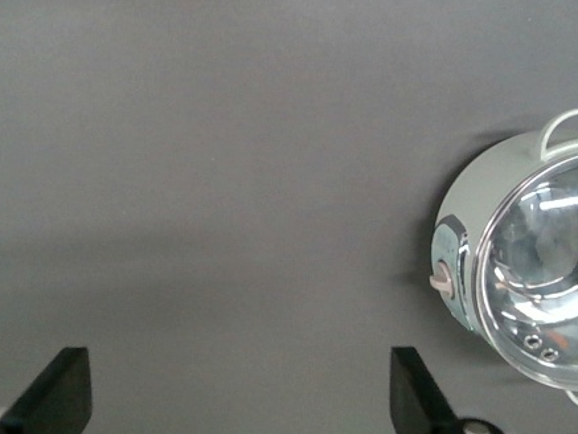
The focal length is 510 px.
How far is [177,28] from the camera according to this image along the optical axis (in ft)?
1.79

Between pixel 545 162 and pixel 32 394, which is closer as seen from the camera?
pixel 32 394

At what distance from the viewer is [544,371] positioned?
0.50 meters

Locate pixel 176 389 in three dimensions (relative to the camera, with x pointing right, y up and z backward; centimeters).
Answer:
(-14.6, -22.2, -66.7)

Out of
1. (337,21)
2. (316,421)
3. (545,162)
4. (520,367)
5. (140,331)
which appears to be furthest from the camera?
(316,421)

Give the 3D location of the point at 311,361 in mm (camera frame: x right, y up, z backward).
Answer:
(28, -183, -663)

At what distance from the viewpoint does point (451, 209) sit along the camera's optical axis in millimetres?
548

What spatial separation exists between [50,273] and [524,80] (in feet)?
1.97

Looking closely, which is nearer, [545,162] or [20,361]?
[545,162]

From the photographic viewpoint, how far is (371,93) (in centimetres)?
57.4

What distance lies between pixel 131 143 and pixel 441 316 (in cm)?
43.0

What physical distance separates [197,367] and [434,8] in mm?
513

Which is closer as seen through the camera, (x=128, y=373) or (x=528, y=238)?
(x=528, y=238)

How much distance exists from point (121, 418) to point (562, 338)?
0.53 m

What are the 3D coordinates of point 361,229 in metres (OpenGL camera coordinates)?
(0.086, -0.014, -0.618)

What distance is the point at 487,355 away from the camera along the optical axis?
668mm

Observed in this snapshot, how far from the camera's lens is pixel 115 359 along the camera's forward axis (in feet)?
2.14

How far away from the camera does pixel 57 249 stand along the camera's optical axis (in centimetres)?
61.1

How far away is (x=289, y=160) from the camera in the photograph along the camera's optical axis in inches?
23.29

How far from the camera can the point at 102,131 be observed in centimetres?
57.4

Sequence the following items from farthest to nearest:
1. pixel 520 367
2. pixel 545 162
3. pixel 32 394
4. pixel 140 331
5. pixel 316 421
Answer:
pixel 316 421 → pixel 140 331 → pixel 520 367 → pixel 545 162 → pixel 32 394

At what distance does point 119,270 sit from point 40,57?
0.867 ft

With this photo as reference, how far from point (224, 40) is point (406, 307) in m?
0.39
